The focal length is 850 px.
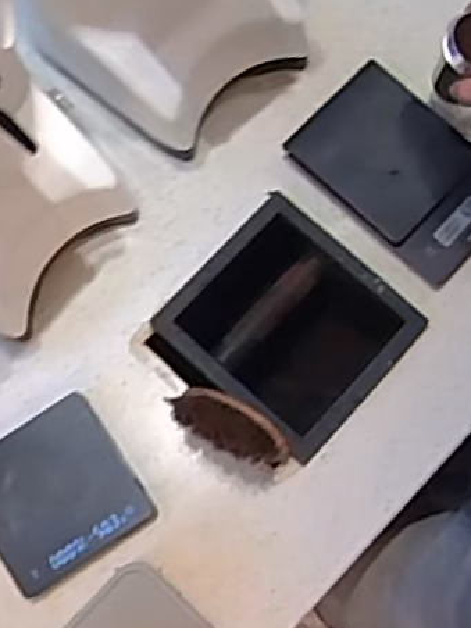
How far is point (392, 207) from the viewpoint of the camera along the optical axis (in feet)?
2.408

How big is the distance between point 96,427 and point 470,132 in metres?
0.424

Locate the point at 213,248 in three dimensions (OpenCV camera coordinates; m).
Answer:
(-0.019, -0.057, 0.740)

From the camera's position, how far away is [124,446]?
0.707m

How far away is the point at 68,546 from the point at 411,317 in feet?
1.109

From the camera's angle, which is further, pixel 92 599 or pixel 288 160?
pixel 288 160

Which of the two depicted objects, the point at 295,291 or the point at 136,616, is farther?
the point at 295,291

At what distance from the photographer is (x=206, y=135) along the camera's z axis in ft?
2.542

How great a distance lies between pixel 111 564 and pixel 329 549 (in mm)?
177

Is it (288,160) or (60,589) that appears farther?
(288,160)

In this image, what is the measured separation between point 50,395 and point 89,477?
0.076 metres

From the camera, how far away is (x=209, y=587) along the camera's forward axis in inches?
26.81

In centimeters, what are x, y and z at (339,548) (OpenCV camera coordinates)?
(8.5, 19.0, 68.2)

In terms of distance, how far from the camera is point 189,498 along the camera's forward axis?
0.701 meters

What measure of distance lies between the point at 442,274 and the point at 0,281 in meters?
0.371

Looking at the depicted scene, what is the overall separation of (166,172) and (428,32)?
0.909 feet

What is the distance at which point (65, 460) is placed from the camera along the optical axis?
696mm

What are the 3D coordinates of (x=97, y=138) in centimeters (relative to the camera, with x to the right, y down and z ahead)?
(-12.3, -15.7, 77.6)

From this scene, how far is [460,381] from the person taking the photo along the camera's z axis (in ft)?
2.371

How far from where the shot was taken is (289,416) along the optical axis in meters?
0.848

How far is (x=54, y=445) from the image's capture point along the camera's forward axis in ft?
2.286
